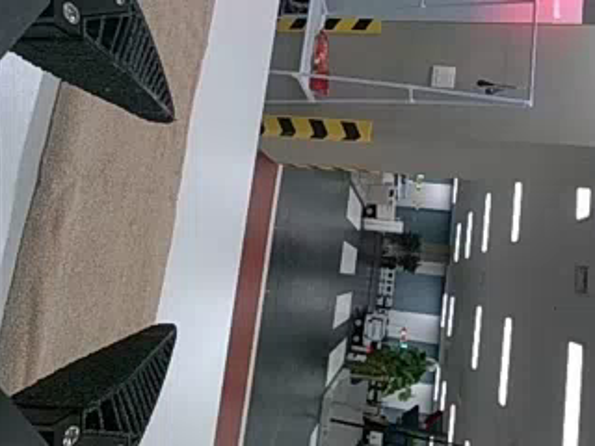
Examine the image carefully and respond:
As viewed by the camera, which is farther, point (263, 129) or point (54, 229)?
point (263, 129)

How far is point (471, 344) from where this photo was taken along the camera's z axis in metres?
8.426

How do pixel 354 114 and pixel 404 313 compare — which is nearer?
pixel 354 114

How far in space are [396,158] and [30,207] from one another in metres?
2.424

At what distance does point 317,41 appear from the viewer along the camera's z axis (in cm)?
210.4

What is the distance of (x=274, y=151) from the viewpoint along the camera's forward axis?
9.124ft

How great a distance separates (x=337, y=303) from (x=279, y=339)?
293.5 centimetres

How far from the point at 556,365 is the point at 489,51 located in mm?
3401

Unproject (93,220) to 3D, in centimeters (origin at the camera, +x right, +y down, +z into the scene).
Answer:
(-16.0, -0.2, 33.5)

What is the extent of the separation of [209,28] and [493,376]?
7.203m

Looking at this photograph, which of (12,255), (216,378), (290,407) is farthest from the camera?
(290,407)

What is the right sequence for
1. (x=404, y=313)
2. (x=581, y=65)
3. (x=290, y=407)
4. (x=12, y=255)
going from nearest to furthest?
(x=12, y=255)
(x=581, y=65)
(x=290, y=407)
(x=404, y=313)

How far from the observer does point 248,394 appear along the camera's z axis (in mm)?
3272

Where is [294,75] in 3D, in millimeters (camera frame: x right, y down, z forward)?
(-9, -713, 1950)

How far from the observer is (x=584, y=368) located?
326.6 cm

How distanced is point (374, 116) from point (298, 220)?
2016mm

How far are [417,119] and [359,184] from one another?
5.555 m

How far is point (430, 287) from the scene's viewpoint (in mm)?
11866

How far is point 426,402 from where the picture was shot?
10.982 m

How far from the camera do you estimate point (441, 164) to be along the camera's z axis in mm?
2515

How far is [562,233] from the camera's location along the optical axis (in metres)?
4.078

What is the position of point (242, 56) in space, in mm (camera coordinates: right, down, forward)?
(-78, -240, 590)

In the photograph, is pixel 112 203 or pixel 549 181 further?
pixel 549 181
